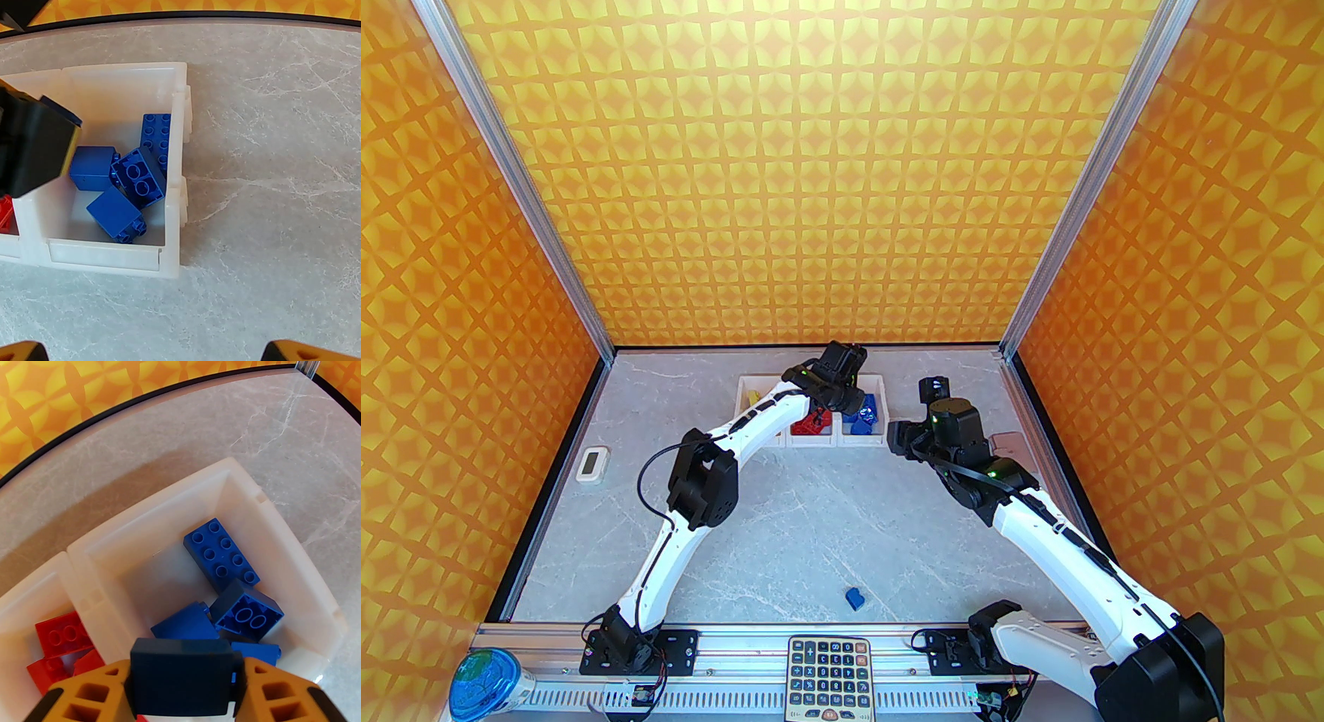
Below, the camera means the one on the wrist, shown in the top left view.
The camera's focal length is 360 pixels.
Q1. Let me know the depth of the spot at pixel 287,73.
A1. Roughly 40 cm

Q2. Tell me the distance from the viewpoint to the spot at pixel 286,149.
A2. Roughly 35 cm

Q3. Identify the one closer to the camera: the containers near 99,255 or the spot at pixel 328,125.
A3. The containers near 99,255

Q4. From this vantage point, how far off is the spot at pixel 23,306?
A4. Roughly 30 cm

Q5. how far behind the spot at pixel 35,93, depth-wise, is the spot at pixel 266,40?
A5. Roughly 10 cm

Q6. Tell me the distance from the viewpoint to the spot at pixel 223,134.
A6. Roughly 37 cm

